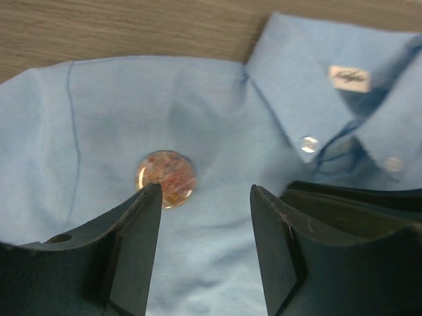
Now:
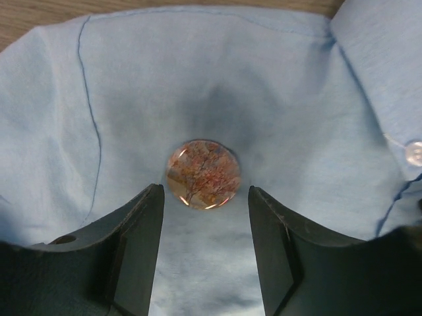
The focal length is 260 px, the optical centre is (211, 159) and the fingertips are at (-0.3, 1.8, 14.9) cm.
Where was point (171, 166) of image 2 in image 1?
[139, 174]
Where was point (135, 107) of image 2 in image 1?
[111, 126]
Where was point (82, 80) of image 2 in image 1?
[70, 107]
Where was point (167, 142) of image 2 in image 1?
[136, 154]
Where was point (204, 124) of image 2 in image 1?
[164, 137]
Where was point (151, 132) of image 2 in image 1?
[123, 146]
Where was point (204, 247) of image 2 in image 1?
[170, 241]
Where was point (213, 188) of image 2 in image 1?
[175, 188]
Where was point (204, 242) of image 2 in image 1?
[169, 237]
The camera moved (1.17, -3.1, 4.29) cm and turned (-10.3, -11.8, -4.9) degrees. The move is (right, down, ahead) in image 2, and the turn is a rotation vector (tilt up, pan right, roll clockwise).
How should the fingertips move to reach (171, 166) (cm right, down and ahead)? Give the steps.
In image 1: (139, 174)
Lens distortion: small
Corrected for the turn = (139, 174) rotated by (10.3, 11.8, 4.9) degrees = (195, 123)
Parallax in y = 123 - 166 = -43 px
Pixels from centre = 123 - 159 = -36 px
Depth = (focal length * move down - pixels from centre * move ahead) / parallax = (260 * (-3.1) - (-36) * 4.29) / (-43) = (-806 - (-154.44)) / (-43) = -651.56 / (-43) = 15.2 cm
Right of the camera = (x - centre x) * depth / focal length = (171 - 211) * 15.2 / 260 = -2.3 cm
Down from the camera = (y - centre y) * depth / focal length = (166 - 159) * 15.2 / 260 = 0.4 cm
Offset = (right, down, depth) - fingertips = (-2.3, 0.4, 15.2) - (-0.3, 1.8, 14.9) = (-2.0, -1.4, 0.3) cm
Between the fingers? maybe
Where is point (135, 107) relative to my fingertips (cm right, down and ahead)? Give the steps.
In image 1: (111, 126)
Lens distortion: small
Corrected for the turn = (111, 126) rotated by (10.3, 11.8, 4.9) degrees = (171, 74)
Parallax in x = 171 - 135 = 36 px
Pixels from centre = 171 - 211 = -40 px
Depth = (focal length * move right - pixels from centre * move ahead) / parallax = (260 * 1.17 - (-40) * 4.29) / 36 = (304.2 - (-171.6)) / 36 = 475.8 / 36 = 13.2 cm
Right of the camera = (x - centre x) * depth / focal length = (135 - 211) * 13.2 / 260 = -3.9 cm
Down from the camera = (y - centre y) * depth / focal length = (107 - 159) * 13.2 / 260 = -2.6 cm
Offset = (right, down, depth) - fingertips = (-3.9, -2.6, 13.2) - (-0.3, 1.8, 14.9) = (-3.6, -4.4, -1.7) cm
Between the fingers? no
